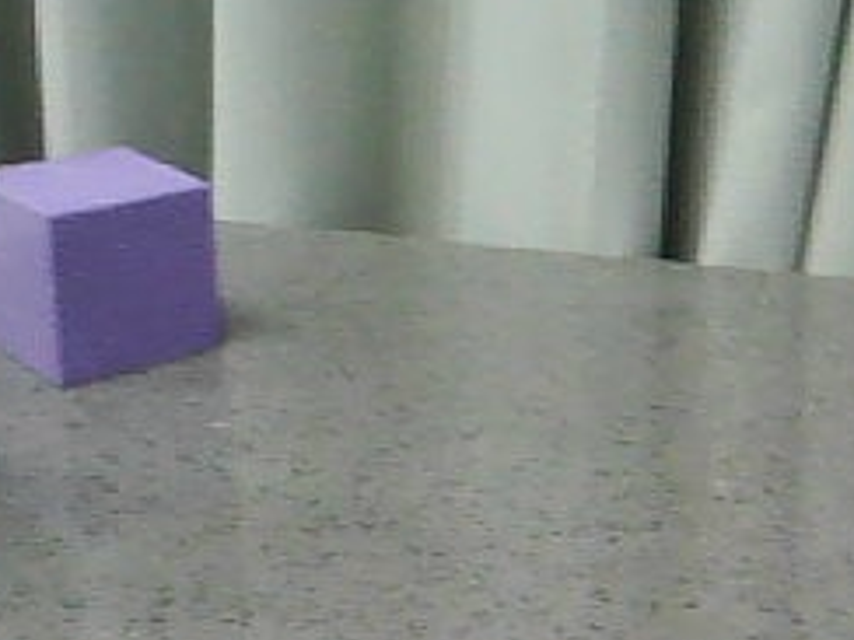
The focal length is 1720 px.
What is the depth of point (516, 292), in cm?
66.7
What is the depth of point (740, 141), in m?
0.694
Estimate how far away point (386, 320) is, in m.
0.635
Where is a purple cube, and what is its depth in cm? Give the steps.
Location: (96, 243)
Opposite edges: (86, 154), (107, 377)
Apparent size = √((107 - 86)² + (377 - 154)²) = 224 px
True size ≈ 7.9 cm
Depth = focal length × true size / apparent size = 1720 × 7.9 / 224 = 60.7 cm
